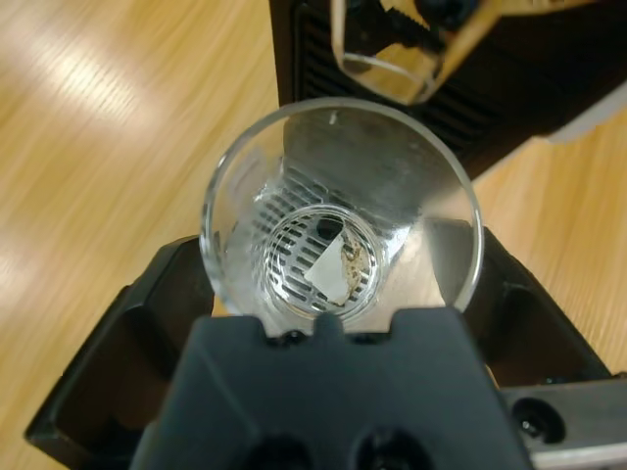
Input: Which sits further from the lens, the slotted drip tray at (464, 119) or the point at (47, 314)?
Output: Looks like the point at (47, 314).
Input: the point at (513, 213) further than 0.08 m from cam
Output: yes
